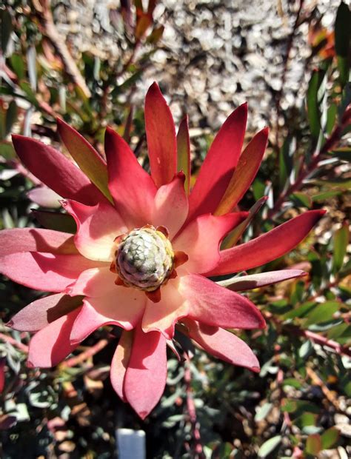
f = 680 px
Could you estimate how far the red-tinged leaf located at (x=266, y=244) is from the camera? [cm]
Answer: ~20.8 cm
the depth at the green leaf located at (x=85, y=157)? [cm]
Answer: ~22.7 cm
Which one's further back, point (x=35, y=392) or point (x=84, y=169)?
Answer: Point (x=35, y=392)
What depth does the camera see the central flower cone at? [cm]
Answer: ~21.6 cm
Depth of point (x=125, y=188) from the viewer? [cm]
Answer: ~22.7 cm
How far do you reckon the narrow pointed leaf located at (x=219, y=164) is from the red-tinged leaf located at (x=266, y=244)? [cm]
Answer: ~3.0 cm
How far into the scene is the narrow pointed leaf located at (x=219, y=164), counting from the camera? [cm]
Answer: ~21.6 cm
